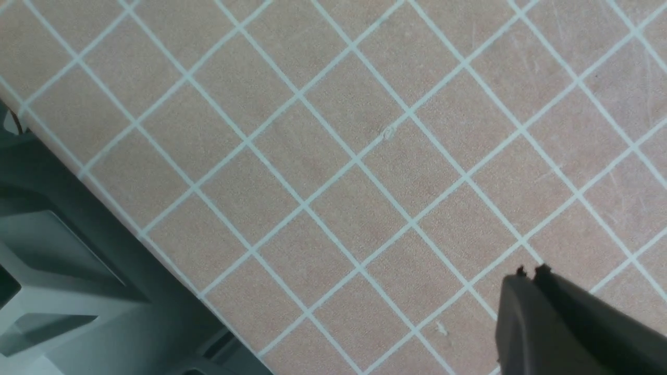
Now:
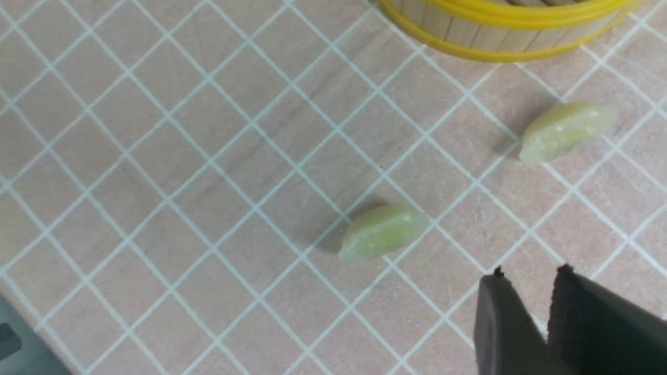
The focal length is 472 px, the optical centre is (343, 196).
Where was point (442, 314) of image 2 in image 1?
[457, 65]
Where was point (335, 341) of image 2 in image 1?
[327, 89]
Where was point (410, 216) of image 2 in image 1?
out of view
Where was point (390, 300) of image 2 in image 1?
[396, 44]
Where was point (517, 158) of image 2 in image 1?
out of view
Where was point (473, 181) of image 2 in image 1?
out of view
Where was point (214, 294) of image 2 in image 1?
[179, 21]
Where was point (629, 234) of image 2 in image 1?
out of view
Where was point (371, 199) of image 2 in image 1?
out of view
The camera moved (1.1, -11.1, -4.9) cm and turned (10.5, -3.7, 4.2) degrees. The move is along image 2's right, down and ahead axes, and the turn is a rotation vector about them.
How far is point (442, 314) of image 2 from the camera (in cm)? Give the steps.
Match in image 1: (457, 65)
Lens distortion: small
With the camera's turn undone = (457, 65) rotated by (-10.5, 3.7, -4.2) degrees = (479, 144)
Shift in y = 144 - 314 = -170 px
Pixels from centre = 144 - 196 = -52 px
Depth = (focal length * move down - pixels from centre * move ahead) / shift = (472 * (-11.1) - (-52) * (-4.9)) / (-170) = (-5239.2 - 254.8) / (-170) = -5494 / (-170) = 32.3 cm
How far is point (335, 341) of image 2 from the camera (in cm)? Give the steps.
Match in image 1: (327, 89)
Lens distortion: small
With the camera's turn undone = (327, 89) rotated by (-10.5, 3.7, -4.2) degrees = (353, 178)
Shift in y = 178 - 341 = -163 px
Pixels from centre = 178 - 196 = -18 px
Depth = (focal length * move down - pixels from centre * move ahead) / shift = (472 * (-11.1) - (-18) * (-4.9)) / (-163) = (-5239.2 - 88.2) / (-163) = -5327.4 / (-163) = 32.7 cm
